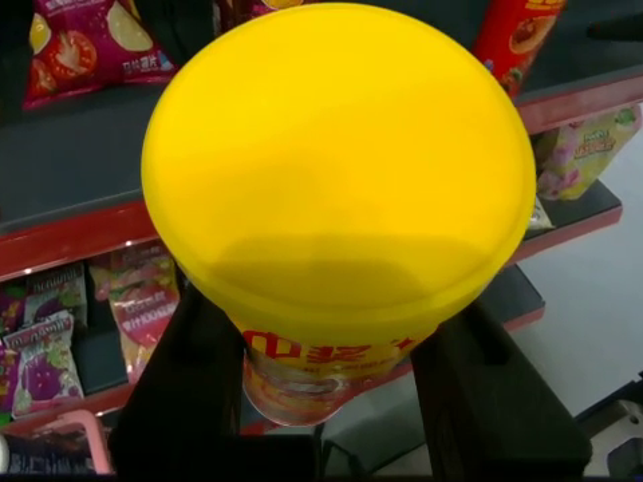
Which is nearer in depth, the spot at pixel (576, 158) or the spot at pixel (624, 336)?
the spot at pixel (576, 158)
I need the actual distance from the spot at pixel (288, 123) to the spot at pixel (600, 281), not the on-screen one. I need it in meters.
about 1.787 m
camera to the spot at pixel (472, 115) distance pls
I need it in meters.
about 0.074 m
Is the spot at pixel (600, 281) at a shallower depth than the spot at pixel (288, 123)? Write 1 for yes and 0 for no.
0
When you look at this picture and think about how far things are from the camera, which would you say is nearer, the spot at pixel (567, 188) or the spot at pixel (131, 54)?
the spot at pixel (131, 54)
